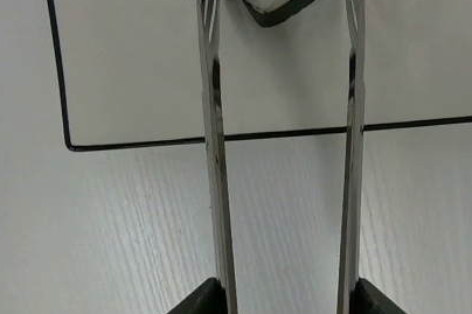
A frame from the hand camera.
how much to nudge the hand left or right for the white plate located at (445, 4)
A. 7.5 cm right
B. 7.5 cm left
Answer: A.
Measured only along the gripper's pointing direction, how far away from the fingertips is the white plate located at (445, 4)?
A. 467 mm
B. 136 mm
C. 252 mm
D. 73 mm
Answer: B.
